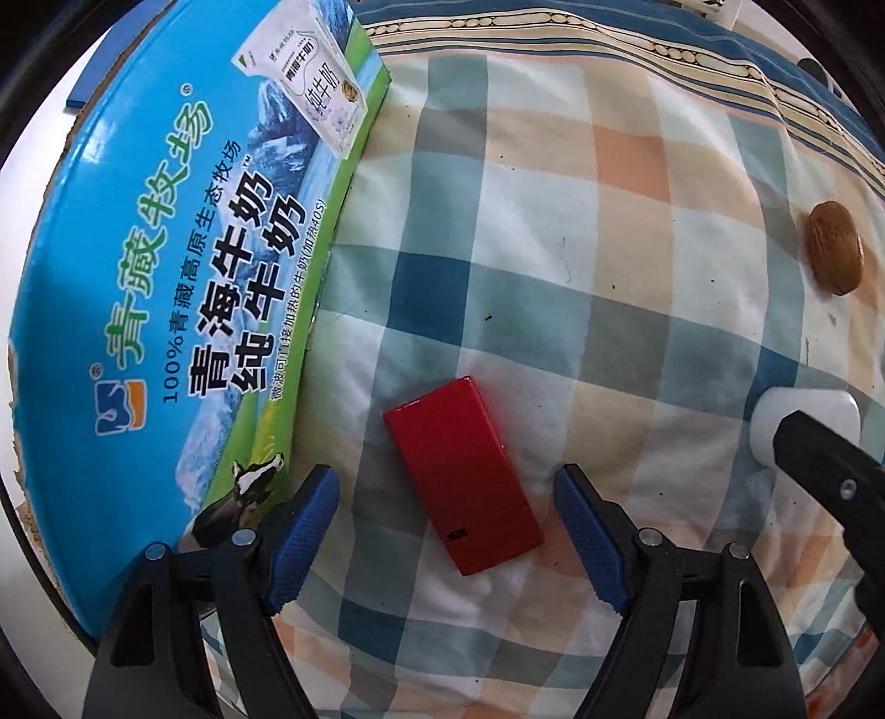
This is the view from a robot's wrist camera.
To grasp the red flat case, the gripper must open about 3.4 centimetres.
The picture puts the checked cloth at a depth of 10.8 centimetres.
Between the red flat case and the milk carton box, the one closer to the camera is the milk carton box.
